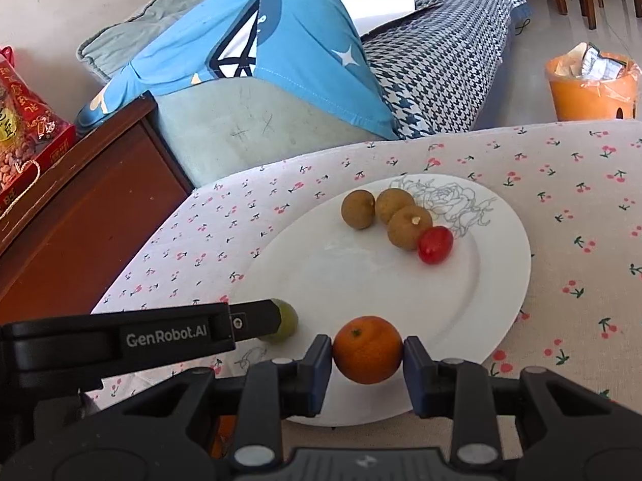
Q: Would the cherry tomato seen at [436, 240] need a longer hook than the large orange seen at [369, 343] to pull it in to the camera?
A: yes
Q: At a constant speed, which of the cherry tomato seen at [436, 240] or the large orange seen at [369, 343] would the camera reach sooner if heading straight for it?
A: the large orange
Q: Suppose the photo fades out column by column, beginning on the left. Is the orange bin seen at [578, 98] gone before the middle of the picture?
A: no
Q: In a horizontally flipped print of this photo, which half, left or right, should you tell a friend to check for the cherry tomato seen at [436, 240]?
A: left
